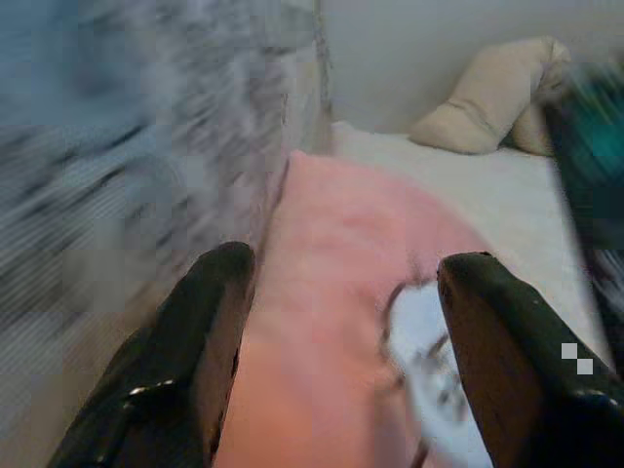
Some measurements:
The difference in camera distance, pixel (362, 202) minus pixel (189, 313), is 0.230 m.
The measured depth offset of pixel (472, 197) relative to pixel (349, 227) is 0.573 m.
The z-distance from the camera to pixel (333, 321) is 0.175 m.
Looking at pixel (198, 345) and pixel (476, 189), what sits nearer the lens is pixel (198, 345).
